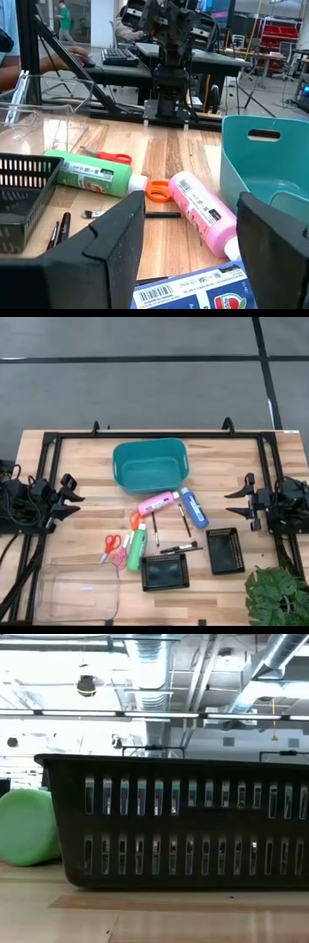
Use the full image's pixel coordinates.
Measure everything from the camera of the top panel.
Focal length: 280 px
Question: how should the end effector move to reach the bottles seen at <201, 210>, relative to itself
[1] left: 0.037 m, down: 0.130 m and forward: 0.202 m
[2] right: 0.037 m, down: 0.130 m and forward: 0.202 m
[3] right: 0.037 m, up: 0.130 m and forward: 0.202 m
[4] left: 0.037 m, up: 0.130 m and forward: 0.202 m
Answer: [2]

